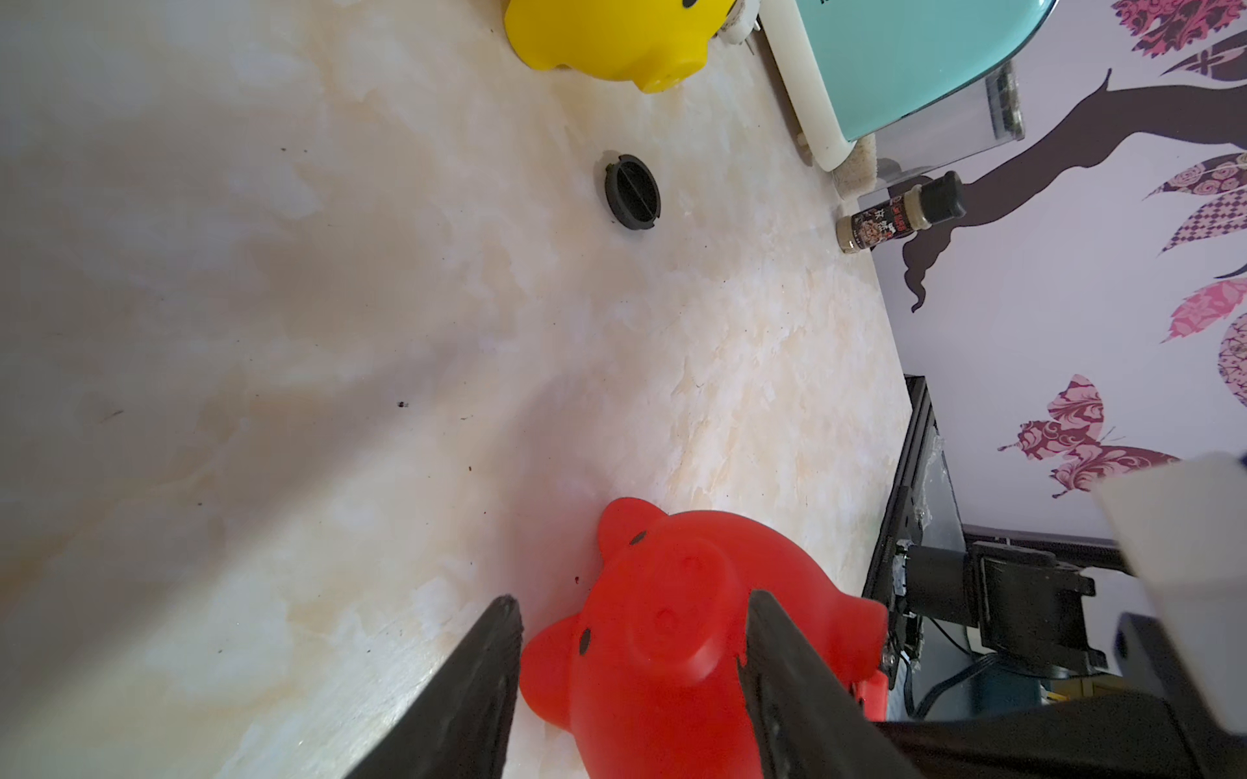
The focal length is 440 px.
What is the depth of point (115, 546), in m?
0.100
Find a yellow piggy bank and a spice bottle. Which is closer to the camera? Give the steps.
Yellow piggy bank: at (638, 41), depth ≈ 17.1 cm
Spice bottle: at (932, 204), depth ≈ 40.2 cm
Comparison: 17.1 < 40.2
Closer to the camera: yellow piggy bank
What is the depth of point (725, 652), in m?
0.124
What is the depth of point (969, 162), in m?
0.521
